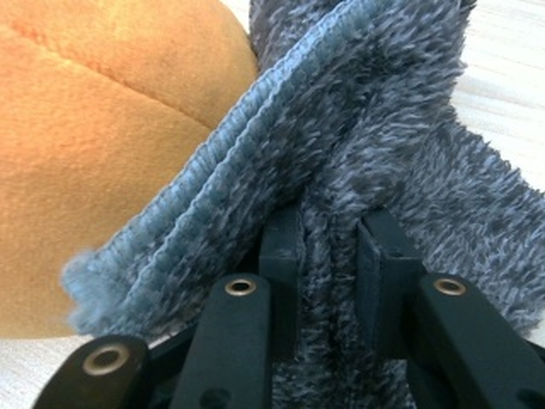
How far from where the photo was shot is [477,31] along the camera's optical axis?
0.583ft

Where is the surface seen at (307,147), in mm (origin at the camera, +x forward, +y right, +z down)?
(89, 9, -14)

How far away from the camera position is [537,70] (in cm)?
16.3

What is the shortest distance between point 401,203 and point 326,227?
1.51 inches

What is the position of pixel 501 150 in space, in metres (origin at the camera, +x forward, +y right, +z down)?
(0.147, 0.095, -0.022)

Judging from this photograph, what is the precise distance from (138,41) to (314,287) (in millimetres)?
75

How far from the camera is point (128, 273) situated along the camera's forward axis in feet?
0.26

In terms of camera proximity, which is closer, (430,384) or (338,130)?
(430,384)

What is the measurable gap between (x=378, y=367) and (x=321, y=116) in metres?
0.06

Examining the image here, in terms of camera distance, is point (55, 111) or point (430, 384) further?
point (55, 111)

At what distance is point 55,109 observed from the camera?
8.7cm

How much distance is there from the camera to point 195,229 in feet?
0.26

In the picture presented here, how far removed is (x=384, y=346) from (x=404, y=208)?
0.178 feet

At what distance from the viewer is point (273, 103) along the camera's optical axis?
7.8cm

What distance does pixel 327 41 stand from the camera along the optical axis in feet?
0.26

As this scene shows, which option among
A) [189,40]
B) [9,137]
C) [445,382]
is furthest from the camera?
[189,40]

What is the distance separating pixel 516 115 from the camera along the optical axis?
15.4 cm
